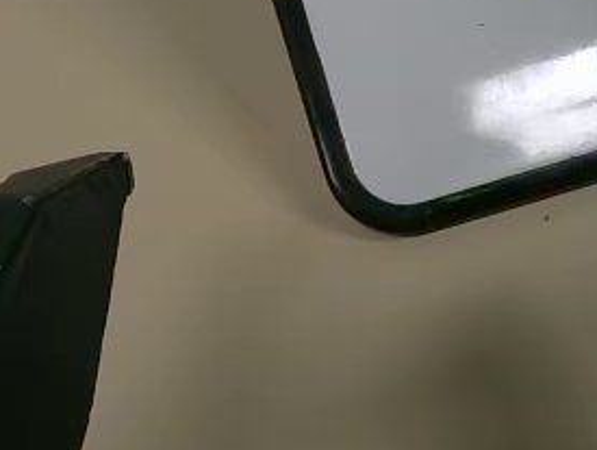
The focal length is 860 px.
Question: How do the spot at (94, 246) and the spot at (363, 355) compare, which is closer to the camera? Format: JSON
Answer: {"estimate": "spot at (94, 246)"}

Question: From the spot at (363, 355), how far is the spot at (352, 433) in millimetres? Format: JSON
Answer: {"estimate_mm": 14}

Question: Tell me the distance from the viewpoint to the spot at (450, 390). [millimetres] Format: JSON
Answer: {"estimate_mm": 128}

Question: How far from the camera would you say the spot at (513, 57) is in millimetres? Format: JSON
Answer: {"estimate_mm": 151}

Question: Let me know the depth of the spot at (359, 190). [millimetres] Format: JSON
Answer: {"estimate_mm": 147}

